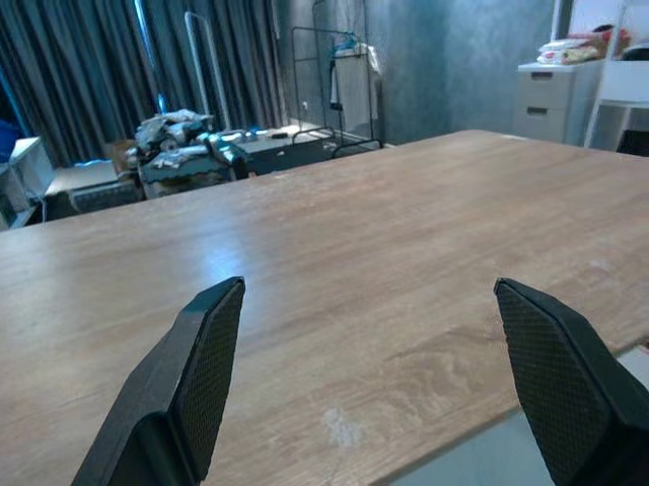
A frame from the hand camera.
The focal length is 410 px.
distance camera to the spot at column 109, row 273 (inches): 17.3
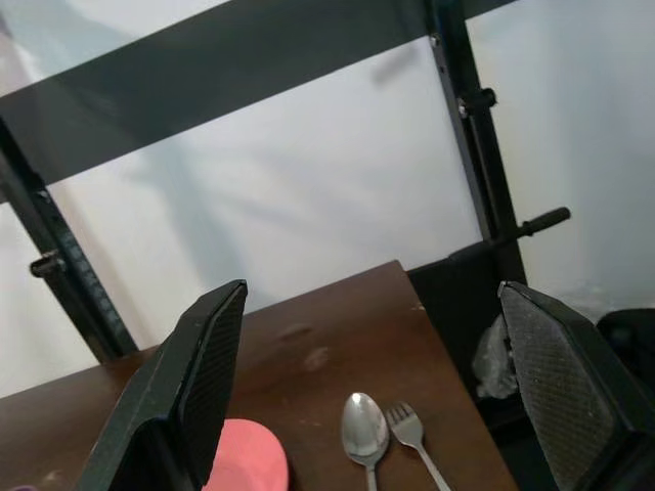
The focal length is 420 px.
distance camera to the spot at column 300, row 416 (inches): 16.1
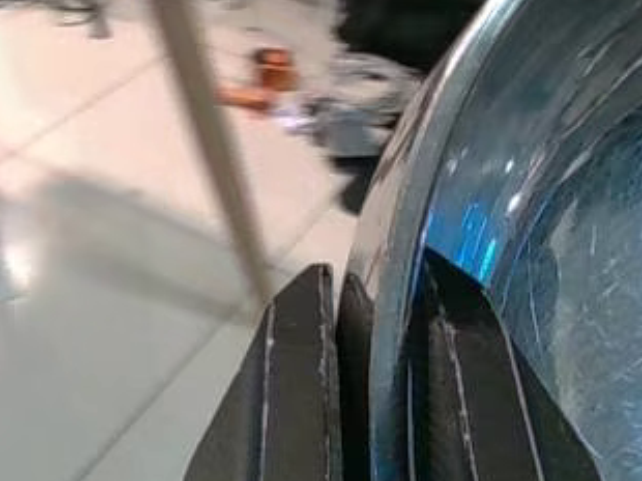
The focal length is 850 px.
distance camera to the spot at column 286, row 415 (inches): 3.0
